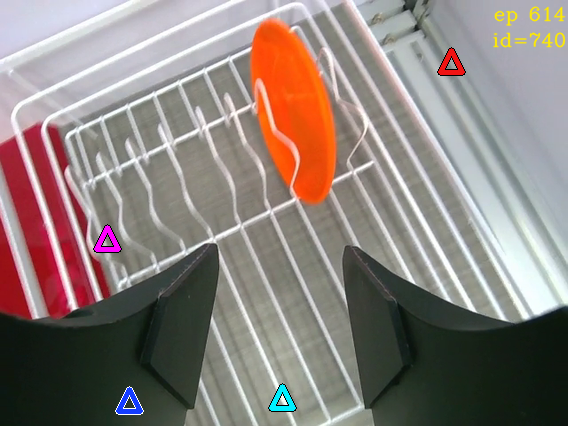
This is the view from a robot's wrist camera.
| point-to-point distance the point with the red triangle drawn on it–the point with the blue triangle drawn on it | 18 in |
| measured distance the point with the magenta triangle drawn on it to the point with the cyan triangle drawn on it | 9 in |
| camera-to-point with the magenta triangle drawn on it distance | 14 in |
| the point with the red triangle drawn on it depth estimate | 16 in |
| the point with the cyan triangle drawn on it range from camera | 13 in |
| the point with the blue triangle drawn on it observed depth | 3 in |
